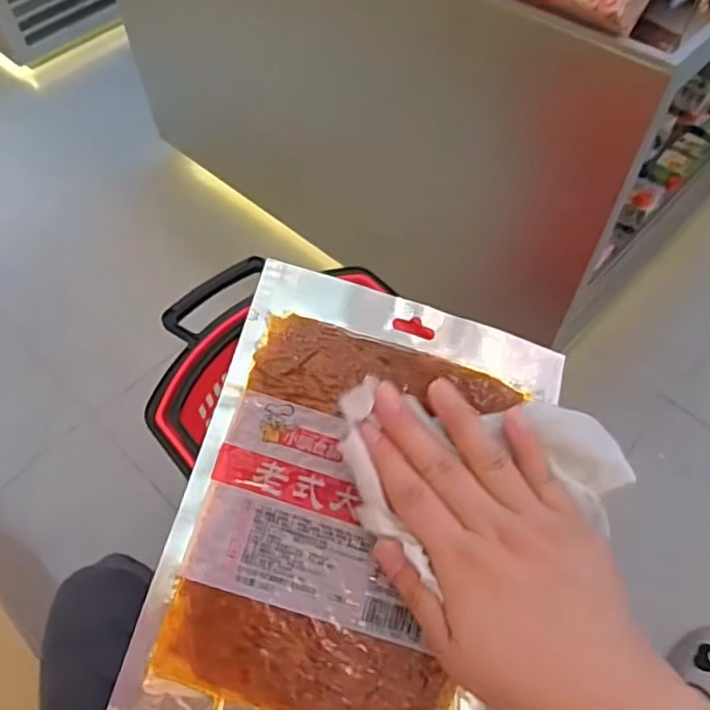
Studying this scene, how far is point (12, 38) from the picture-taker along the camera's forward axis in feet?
5.451

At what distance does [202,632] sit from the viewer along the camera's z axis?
0.989ft

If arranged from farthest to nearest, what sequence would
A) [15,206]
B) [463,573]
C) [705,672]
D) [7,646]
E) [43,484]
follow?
[15,206] > [43,484] > [705,672] > [7,646] > [463,573]

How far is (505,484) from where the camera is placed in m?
0.313

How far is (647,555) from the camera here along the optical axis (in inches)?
55.92

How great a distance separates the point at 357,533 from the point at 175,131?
4.663 ft

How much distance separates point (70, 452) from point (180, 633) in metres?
1.006

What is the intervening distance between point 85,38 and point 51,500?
1315mm

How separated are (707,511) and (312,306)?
131.8 cm

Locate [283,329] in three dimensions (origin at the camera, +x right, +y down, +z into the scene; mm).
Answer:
(-40, -13, 342)

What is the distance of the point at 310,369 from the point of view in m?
0.336

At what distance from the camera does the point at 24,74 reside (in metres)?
1.761

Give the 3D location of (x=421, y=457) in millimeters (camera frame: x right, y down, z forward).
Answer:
(32, 52, 320)

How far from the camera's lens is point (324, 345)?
13.29 inches

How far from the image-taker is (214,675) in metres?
0.300

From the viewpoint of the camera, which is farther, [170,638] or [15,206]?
[15,206]

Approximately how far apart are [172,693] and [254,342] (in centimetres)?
17.7

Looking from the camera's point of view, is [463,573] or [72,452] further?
[72,452]

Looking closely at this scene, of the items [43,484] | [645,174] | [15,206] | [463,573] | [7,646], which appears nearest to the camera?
[463,573]

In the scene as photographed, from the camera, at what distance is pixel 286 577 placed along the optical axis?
0.316 metres

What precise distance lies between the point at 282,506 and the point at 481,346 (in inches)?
5.87

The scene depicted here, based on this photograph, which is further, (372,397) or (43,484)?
(43,484)

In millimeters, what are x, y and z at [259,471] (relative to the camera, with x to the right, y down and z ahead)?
(-51, 61, 328)
